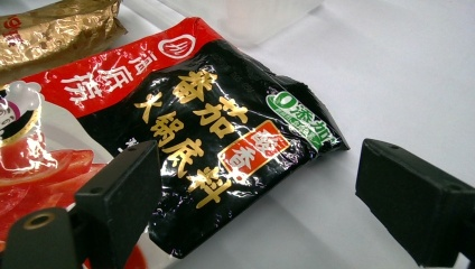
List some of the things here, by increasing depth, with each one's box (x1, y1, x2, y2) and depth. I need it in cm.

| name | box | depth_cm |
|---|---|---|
| black and red food packet | [22, 18, 348, 258] | 11.9 |
| gold foil packet | [0, 0, 127, 84] | 17.4 |

